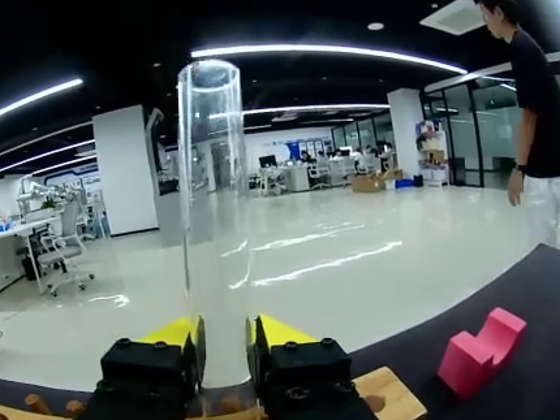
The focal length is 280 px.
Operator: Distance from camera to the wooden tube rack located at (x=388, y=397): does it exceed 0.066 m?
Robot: Yes
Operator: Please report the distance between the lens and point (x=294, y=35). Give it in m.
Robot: 3.33
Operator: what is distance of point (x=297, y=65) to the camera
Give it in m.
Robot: 4.36
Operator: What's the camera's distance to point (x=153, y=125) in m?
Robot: 4.48
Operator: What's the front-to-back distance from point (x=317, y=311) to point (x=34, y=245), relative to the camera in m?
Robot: 0.42
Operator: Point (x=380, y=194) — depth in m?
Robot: 5.40
